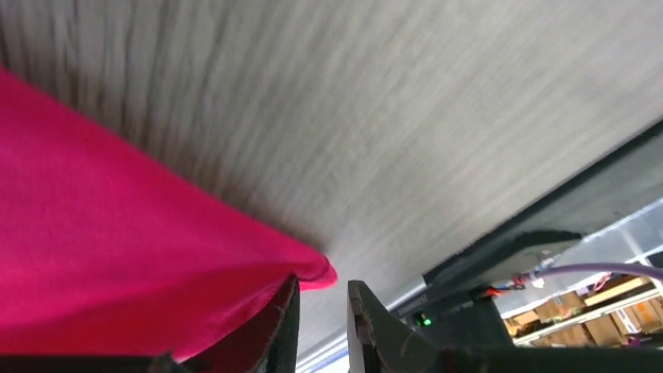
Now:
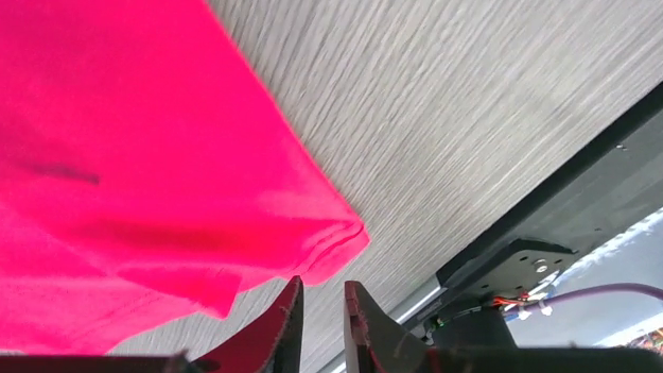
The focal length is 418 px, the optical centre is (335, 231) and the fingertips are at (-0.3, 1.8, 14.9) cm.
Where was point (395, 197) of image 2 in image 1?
[373, 226]
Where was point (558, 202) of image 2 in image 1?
[576, 196]
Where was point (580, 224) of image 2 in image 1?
[596, 211]
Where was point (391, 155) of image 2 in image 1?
[370, 185]
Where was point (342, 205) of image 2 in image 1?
[298, 250]
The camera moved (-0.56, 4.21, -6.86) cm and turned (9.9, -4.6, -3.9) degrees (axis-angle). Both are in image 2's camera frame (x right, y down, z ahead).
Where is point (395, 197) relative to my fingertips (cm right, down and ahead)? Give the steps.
Match in image 1: (373, 226)
Lens distortion: small
Without the rotation = (373, 226) rotated by (-9.9, 4.6, 3.9) degrees = (406, 303)
Disparity in y = 303 - 197 = 106 px
Pixels from centre = 303 - 231 = 72 px
Depth = (focal length * move down - pixels from centre * move ahead) / disparity = (418 * 4.21 - 72 * (-6.86)) / 106 = (1759.78 - (-493.92)) / 106 = 2253.7 / 106 = 21.3 cm
Right of the camera = (x - centre x) * depth / focal length = (395 - 335) * 21.3 / 418 = 3.1 cm
Down from the camera = (y - centre y) * depth / focal length = (197 - 231) * 21.3 / 418 = -1.7 cm
Offset = (right, down, depth) - fingertips = (3.1, -1.7, 21.3) - (-0.3, 1.8, 14.9) = (3.4, -3.5, 6.4) cm
Between the fingers? no
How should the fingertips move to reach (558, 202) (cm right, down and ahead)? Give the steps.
Match in image 1: (576, 196)
Lens distortion: small
Without the rotation = (576, 196) rotated by (-9.9, 4.6, 3.9) degrees = (624, 287)
Disparity in y = 287 - 202 = 85 px
Pixels from centre = 287 - 231 = 56 px
Depth = (focal length * move down - pixels from centre * move ahead) / disparity = (418 * 4.21 - 56 * (-6.86)) / 85 = (1759.78 - (-384.16)) / 85 = 2143.94 / 85 = 25.2 cm
Right of the camera: about 13.6 cm
Down from the camera: about -1.8 cm
Offset = (right, down, depth) - fingertips = (13.6, -1.8, 25.2) - (-0.3, 1.8, 14.9) = (13.9, -3.6, 10.3) cm
Between the fingers? no
